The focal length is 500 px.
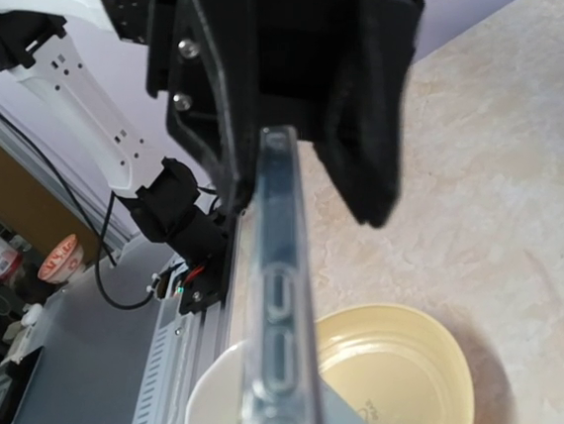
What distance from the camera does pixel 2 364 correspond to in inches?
33.65

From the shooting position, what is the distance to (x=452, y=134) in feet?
1.712

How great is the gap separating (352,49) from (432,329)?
0.749ft

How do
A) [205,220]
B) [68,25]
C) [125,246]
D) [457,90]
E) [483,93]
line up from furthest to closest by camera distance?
1. [125,246]
2. [68,25]
3. [205,220]
4. [457,90]
5. [483,93]

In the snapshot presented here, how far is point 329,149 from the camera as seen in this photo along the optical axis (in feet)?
0.615

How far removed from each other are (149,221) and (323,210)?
207 millimetres

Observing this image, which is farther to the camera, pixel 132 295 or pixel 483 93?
pixel 132 295

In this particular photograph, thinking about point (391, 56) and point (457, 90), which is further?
point (457, 90)

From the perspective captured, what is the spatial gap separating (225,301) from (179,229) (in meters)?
0.113

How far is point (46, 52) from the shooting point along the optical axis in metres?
0.455

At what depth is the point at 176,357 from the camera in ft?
1.798

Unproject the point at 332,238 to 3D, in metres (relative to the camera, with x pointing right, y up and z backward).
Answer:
(0.054, -0.028, -0.529)

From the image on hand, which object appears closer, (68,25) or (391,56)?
(391,56)

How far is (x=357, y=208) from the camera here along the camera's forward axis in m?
0.153

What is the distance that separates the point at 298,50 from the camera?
17.8cm

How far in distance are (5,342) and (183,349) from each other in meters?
3.279

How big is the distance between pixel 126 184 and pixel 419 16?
1.510 ft

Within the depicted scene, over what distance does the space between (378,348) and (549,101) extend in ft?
0.957

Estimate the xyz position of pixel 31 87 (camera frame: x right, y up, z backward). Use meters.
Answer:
(-0.256, 0.127, -0.474)

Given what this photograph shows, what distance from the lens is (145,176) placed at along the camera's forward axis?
0.570 meters

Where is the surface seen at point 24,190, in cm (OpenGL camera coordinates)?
(-87.6, 7.2, -159.4)

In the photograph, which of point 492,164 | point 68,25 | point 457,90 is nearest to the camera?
point 492,164

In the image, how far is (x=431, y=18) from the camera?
0.691m
